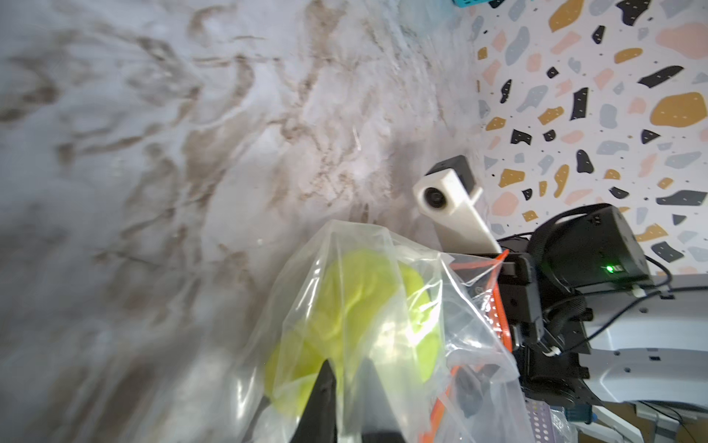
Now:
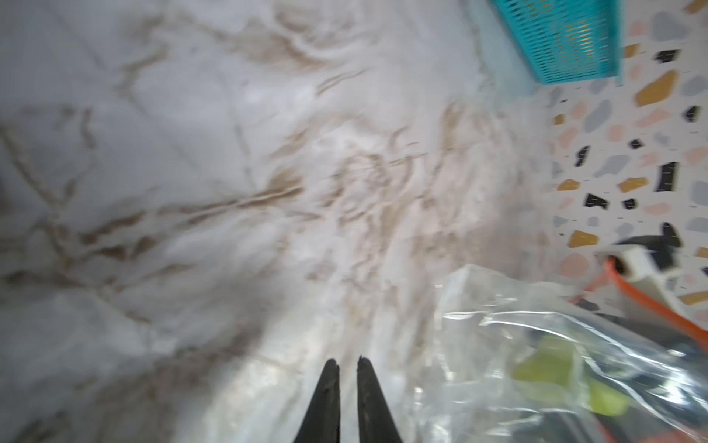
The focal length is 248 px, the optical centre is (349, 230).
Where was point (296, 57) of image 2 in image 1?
out of view
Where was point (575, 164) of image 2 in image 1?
[500, 100]
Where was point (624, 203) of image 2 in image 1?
[545, 135]
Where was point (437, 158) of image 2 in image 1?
[304, 69]
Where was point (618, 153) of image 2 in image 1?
[538, 84]
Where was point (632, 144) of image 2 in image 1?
[549, 73]
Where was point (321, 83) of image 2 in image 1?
out of view
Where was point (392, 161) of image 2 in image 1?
[199, 58]
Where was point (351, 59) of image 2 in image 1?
out of view
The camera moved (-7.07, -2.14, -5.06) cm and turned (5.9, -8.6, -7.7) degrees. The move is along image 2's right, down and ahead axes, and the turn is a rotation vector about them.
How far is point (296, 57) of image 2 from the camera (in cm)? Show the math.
Same point in image 1: out of view, so can't triangulate
Depth ≈ 12.7 cm
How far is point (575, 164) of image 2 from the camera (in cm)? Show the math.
Same point in image 1: (500, 100)
Lens distortion: small, but non-square pixels can throw off triangulation
Depth ≈ 57.8 cm
